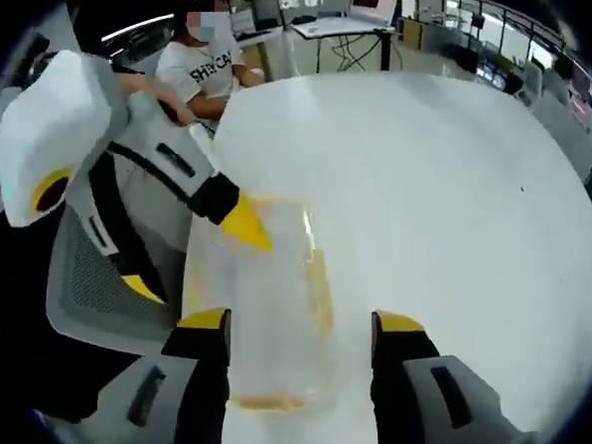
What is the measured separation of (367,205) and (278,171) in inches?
5.54

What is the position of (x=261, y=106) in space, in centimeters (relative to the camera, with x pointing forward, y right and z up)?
(43.8, -8.1, 27.1)

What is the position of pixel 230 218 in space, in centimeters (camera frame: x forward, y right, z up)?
(10.9, -3.5, 0.2)

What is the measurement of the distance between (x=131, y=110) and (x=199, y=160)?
4.6cm

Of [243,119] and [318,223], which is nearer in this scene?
[318,223]

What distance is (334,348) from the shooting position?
182mm

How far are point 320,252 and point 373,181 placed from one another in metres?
0.128

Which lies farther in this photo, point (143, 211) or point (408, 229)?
point (143, 211)

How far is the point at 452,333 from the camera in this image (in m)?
0.158

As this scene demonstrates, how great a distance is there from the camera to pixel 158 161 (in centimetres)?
8.5

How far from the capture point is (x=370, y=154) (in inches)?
11.92

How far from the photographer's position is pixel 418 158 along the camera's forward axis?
0.285 metres

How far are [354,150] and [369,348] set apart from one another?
0.910 feet

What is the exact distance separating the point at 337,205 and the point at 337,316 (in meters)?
0.137

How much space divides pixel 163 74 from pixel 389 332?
0.814 meters

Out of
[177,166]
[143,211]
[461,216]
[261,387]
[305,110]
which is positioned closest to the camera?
[177,166]

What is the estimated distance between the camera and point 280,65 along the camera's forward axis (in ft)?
4.736

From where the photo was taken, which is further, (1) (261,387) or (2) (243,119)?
(2) (243,119)

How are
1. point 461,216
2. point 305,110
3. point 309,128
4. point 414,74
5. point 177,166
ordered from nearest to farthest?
point 177,166, point 461,216, point 309,128, point 305,110, point 414,74

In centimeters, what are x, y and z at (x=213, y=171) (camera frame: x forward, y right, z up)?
(9.9, -4.2, 2.6)

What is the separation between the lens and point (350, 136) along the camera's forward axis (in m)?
0.331

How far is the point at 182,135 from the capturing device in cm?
8.7

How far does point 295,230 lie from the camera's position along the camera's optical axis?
25.7 centimetres
